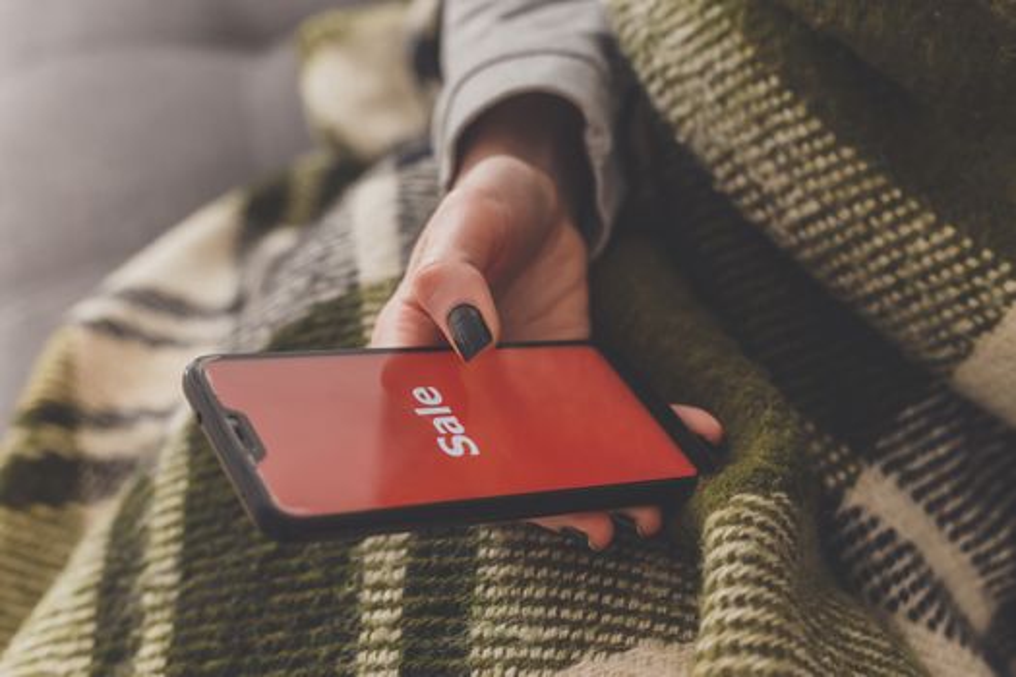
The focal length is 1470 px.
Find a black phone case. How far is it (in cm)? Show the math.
Location: (432, 511)
Edge pixels: (219, 461), (711, 469)
Size in pixels = sqrt((711 - 219)**2 + (469 - 461)**2) = 492 px
Actual size ~ 14.6 cm
Distance = focal length * actual size / size in pixels = 1470 * 14.6 / 492 = 43.6 cm
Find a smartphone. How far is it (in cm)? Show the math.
Location: (436, 438)
Edge pixels: (208, 434), (699, 441)
Size in pixels = sqrt((699 - 208)**2 + (441 - 434)**2) = 491 px
Actual size ~ 15.4 cm
Distance = focal length * actual size / size in pixels = 1470 * 15.4 / 491 = 46.1 cm
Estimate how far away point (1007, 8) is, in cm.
47.7
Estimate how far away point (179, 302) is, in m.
0.680
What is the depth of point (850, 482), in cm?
51.4
